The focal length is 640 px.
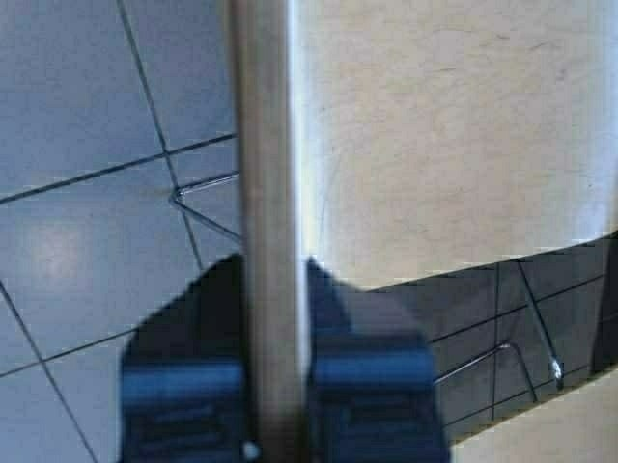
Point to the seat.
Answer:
(454, 135)

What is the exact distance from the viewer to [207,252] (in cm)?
100.4

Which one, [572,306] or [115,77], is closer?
[115,77]

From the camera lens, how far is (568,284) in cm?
121.5

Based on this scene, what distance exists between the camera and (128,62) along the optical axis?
32.56 inches

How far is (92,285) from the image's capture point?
38.11 inches

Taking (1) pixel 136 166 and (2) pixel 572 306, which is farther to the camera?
(2) pixel 572 306

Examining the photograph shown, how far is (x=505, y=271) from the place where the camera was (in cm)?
114.6

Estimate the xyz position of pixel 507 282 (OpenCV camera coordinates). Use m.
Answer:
(0.360, 0.060, 1.154)

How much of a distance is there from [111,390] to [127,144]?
0.43 meters

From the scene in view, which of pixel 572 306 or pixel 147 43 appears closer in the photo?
pixel 147 43

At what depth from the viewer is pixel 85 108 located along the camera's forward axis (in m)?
0.84

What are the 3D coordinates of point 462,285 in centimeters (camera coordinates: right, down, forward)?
(26.9, 6.5, 111.7)

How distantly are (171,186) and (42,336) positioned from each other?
1.021 feet

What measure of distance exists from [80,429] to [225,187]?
496 millimetres

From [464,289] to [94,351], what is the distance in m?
0.63

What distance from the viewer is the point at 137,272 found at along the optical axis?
98.2 cm

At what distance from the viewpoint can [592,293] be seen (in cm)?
125.6
